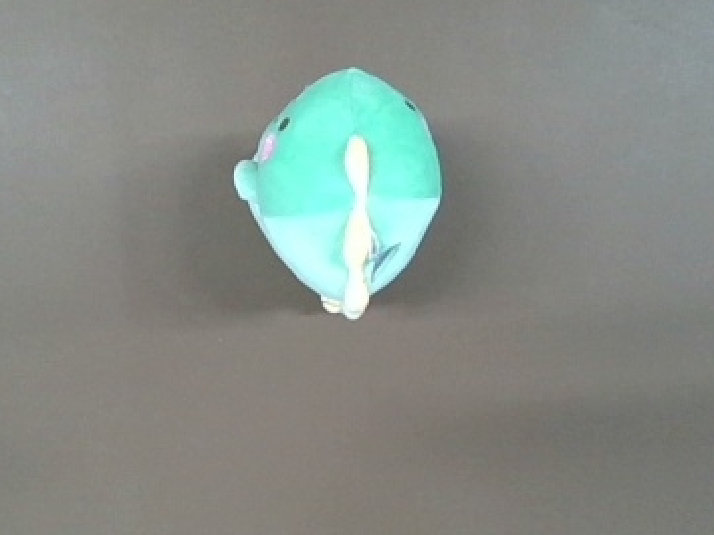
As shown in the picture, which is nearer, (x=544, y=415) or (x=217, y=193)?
(x=217, y=193)

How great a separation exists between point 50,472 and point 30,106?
28.6cm

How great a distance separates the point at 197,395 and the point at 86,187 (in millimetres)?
180

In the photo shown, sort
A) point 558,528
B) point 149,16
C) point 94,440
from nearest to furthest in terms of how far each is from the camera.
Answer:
point 149,16, point 94,440, point 558,528

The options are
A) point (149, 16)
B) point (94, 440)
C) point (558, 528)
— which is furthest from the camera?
point (558, 528)

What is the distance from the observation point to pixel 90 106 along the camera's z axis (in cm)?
55.2

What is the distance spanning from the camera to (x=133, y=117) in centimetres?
55.6

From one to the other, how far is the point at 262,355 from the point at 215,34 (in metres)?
0.241

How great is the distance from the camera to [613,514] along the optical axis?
24.58 inches

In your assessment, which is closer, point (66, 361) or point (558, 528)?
point (66, 361)

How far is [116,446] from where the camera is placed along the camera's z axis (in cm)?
58.5

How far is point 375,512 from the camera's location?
609 millimetres

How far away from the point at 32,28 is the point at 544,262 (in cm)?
41.6

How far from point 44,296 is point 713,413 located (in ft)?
1.716

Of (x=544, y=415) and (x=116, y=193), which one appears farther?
(x=544, y=415)

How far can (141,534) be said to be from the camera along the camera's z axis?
0.596m

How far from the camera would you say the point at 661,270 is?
60.3 cm

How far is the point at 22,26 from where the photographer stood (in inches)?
21.29

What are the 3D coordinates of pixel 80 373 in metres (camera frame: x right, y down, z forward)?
(-0.216, 0.083, 0.576)

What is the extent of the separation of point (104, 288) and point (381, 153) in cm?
27.5

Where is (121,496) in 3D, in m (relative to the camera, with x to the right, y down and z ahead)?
(-0.188, 0.183, 0.590)

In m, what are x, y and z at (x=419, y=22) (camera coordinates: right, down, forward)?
(0.043, -0.176, 0.565)

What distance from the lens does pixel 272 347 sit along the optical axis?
58.6 cm
